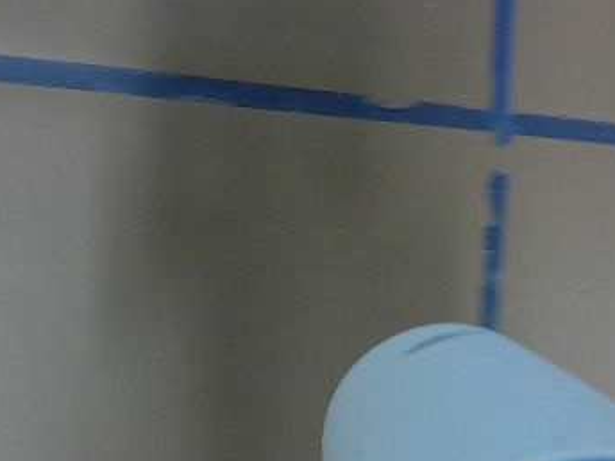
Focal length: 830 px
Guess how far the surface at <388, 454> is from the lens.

0.147 metres

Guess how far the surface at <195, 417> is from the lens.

0.342 metres

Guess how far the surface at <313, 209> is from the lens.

0.351 metres

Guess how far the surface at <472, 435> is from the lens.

0.137 metres

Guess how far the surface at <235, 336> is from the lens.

0.345 metres

